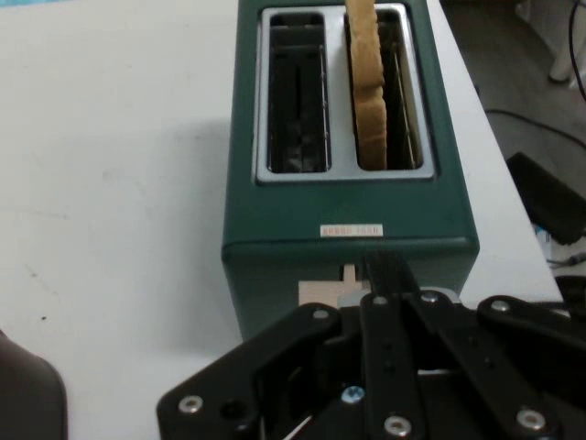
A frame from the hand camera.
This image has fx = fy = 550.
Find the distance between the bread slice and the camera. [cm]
28.3 cm
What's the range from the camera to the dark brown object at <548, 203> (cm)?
111.3 cm
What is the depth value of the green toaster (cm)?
28.1 cm
